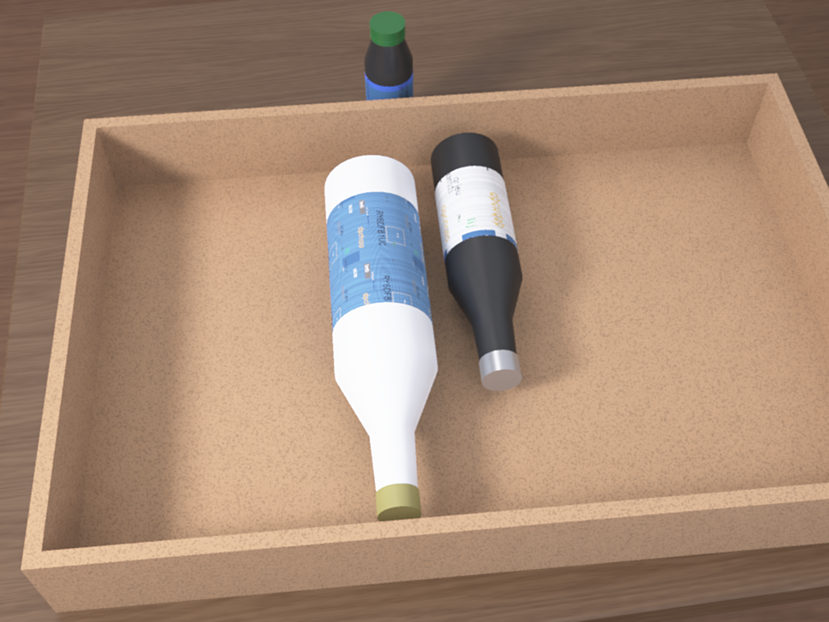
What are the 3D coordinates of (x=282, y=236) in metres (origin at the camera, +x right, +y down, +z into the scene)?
(-0.114, -0.064, 0.881)

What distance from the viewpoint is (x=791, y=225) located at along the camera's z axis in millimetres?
864

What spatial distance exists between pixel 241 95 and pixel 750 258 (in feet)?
1.632

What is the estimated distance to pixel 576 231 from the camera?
88.4cm

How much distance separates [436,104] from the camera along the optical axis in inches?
34.38

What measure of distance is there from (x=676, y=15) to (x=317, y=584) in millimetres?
700

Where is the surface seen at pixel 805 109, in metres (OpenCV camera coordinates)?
(0.373, -0.192, 0.976)

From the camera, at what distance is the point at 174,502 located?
735 millimetres

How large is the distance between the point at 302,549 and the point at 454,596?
11.9 cm

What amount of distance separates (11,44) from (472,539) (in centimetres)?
170.9

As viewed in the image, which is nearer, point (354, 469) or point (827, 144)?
point (354, 469)

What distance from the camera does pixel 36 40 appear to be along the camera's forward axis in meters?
2.002

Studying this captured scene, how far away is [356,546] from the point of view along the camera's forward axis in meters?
0.648

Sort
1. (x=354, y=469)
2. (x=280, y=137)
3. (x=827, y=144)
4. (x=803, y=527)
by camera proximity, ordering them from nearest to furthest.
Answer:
(x=803, y=527) → (x=354, y=469) → (x=280, y=137) → (x=827, y=144)

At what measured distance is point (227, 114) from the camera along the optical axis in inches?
34.15

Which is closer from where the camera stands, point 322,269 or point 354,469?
point 354,469

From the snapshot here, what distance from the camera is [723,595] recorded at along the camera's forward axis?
0.696 meters
